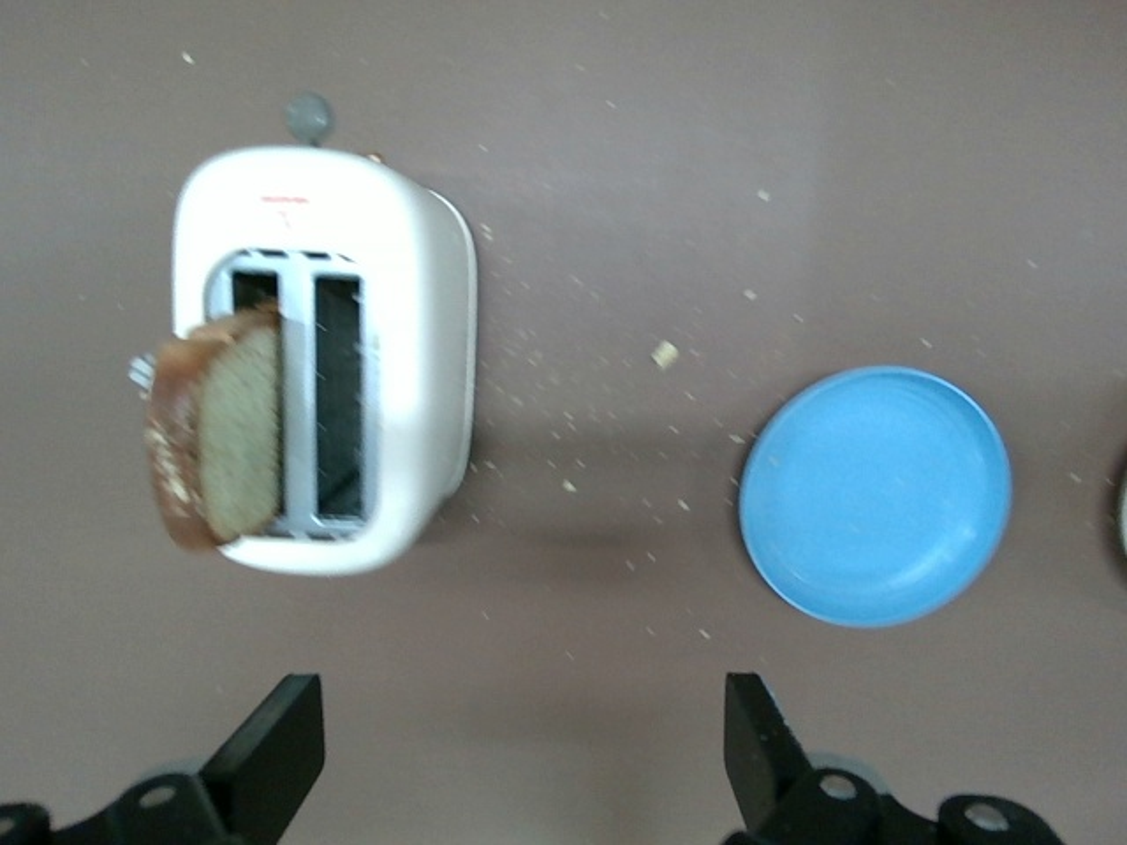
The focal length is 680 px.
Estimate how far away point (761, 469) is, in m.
0.509
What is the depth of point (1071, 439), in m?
0.518
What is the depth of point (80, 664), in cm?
54.8
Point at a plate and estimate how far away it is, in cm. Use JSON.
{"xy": [874, 488], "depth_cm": 51.7}
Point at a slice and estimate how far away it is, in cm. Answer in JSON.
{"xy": [213, 430], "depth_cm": 29.2}
